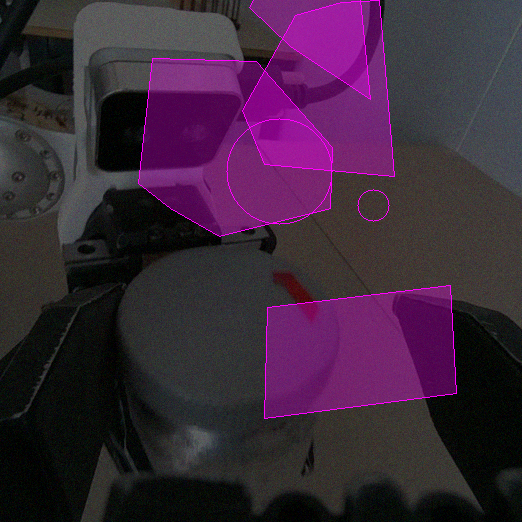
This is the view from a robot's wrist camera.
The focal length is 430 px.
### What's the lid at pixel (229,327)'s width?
4.6 cm

